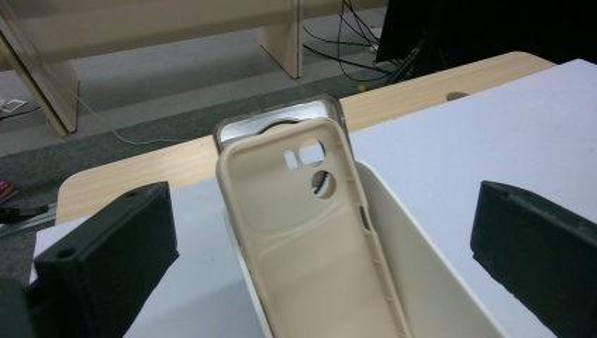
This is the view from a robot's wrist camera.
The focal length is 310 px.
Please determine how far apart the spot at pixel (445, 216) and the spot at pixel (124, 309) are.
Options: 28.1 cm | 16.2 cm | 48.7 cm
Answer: 28.1 cm
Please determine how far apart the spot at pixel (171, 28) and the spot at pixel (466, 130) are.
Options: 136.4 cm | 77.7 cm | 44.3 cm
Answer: 136.4 cm
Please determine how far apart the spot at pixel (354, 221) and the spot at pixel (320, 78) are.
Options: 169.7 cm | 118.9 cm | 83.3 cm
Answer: 169.7 cm
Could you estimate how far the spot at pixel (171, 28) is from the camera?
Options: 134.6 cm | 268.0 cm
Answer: 134.6 cm
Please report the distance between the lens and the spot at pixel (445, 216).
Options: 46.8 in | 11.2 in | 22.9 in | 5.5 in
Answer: 11.2 in
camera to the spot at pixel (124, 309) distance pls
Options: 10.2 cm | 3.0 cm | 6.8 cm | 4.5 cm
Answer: 6.8 cm
